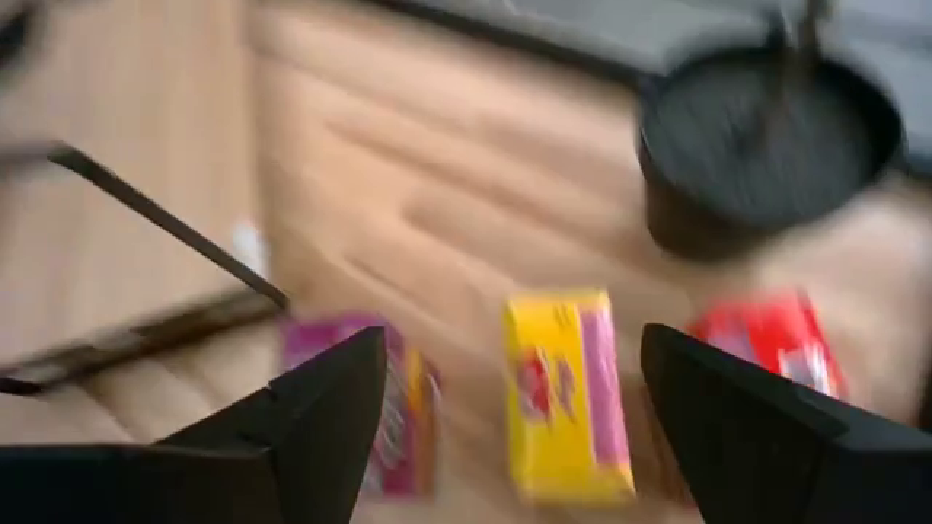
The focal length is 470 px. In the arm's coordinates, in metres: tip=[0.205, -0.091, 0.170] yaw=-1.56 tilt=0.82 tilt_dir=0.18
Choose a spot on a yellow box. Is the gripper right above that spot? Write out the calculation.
Yellow box: pixel (567, 392)
Going straight down, the gripper lands at: (538, 391)
Offset right in the image ~ 0.010 m
Offset up in the image ~ -0.001 m
Image right, in the arm's axes = (cos(yaw), sin(yaw)) = (cos(-1.56), sin(-1.56)) = (0.011, -1.000)
Image up, in the arm's axes = (-sin(yaw), cos(yaw)) = (1.000, 0.011)
Move = offset right * image right + offset up * image up = 0.010 * (0.011, -1.000) + (-0.001) * (1.000, 0.011) = (-0.001, -0.010) m
Target = tip + move = (0.205, -0.091) + (-0.001, -0.010) = (0.204, -0.101) m
Distance to move = sqrt((-0.001)**2 + (-0.010)**2) = 0.010 m
Lined up (within 0.02 m)? 0.010 < 0.02, so yes
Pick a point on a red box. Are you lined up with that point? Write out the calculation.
Red box: pixel (765, 338)
Going straight down, the gripper lands at: (538, 391)
Offset right in the image ~ 0.080 m
Offset up in the image ~ 0.017 m
Image right, in the arm's axes = (cos(yaw), sin(yaw)) = (cos(-1.56), sin(-1.56)) = (0.011, -1.000)
Image up, in the arm's axes = (-sin(yaw), cos(yaw)) = (1.000, 0.011)
Move = offset right * image right + offset up * image up = 0.080 * (0.011, -1.000) + 0.017 * (1.000, 0.011) = (0.018, -0.080) m
Target = tip + move = (0.205, -0.091) + (0.018, -0.080) = (0.223, -0.171) m
Distance to move = sqrt(0.018**2 + (-0.080)**2) = 0.082 m
Lined up (within 0.02 m)? 0.082 >= 0.02, so no
